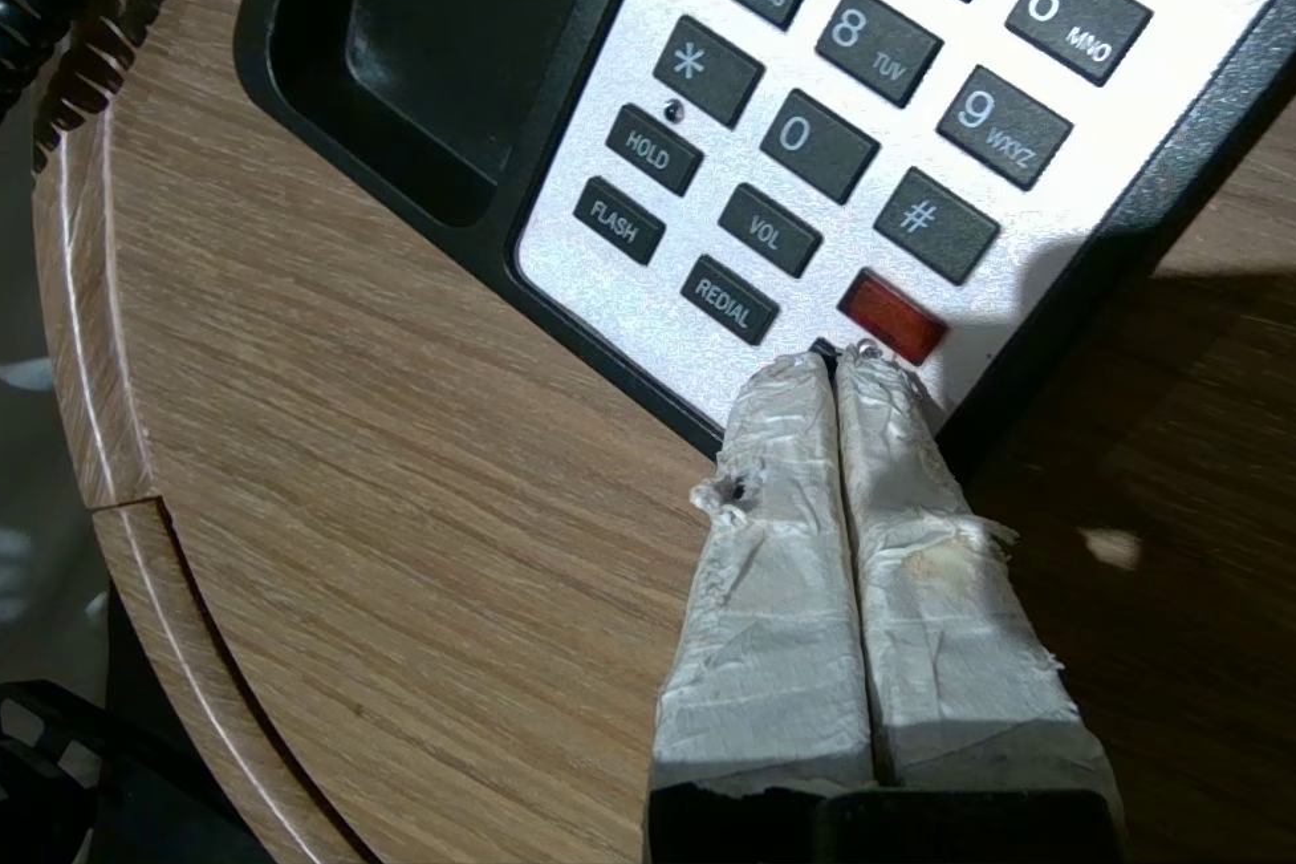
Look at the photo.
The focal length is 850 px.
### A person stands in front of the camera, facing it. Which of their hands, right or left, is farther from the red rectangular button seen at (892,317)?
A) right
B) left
A

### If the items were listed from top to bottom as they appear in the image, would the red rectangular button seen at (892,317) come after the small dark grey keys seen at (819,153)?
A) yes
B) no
A

